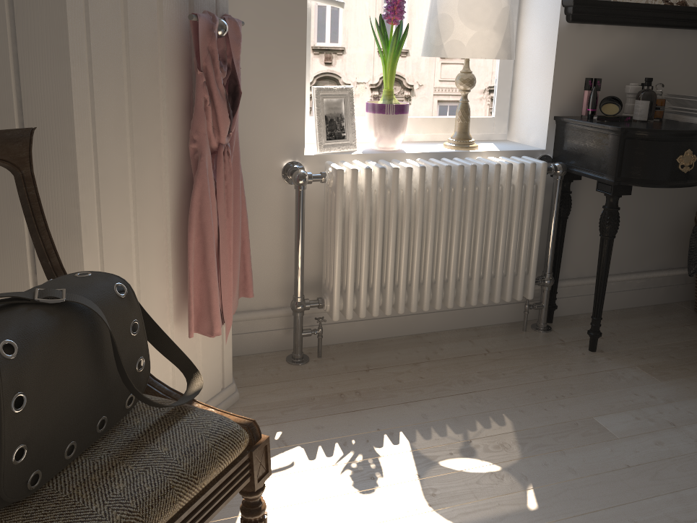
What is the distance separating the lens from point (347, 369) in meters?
2.18

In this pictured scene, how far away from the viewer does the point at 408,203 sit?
2.10m

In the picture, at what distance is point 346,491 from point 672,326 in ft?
5.50

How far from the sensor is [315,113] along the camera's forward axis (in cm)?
210

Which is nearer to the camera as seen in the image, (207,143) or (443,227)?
(207,143)

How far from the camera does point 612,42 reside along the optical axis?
2.35 metres

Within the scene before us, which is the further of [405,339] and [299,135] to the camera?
[405,339]

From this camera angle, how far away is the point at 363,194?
2.05 metres

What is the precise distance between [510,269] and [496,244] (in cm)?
10

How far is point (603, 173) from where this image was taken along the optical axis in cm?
216

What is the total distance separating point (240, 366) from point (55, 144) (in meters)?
1.11

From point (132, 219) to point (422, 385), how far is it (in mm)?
1086

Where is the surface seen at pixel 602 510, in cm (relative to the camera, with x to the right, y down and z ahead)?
(60, 59, 157)

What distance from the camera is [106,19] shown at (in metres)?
1.27

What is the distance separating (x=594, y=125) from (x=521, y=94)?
43 centimetres

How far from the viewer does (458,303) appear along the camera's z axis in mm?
2308

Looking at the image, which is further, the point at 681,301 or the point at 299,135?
the point at 681,301

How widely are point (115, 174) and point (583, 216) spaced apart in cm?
187

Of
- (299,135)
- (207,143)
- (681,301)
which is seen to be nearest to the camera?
(207,143)

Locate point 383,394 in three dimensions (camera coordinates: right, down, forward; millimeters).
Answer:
(108, 411, 2036)

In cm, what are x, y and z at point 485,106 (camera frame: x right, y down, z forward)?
(56, -63, 254)

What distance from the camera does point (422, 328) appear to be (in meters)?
2.45

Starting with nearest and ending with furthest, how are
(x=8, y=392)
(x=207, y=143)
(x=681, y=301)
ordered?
(x=8, y=392)
(x=207, y=143)
(x=681, y=301)
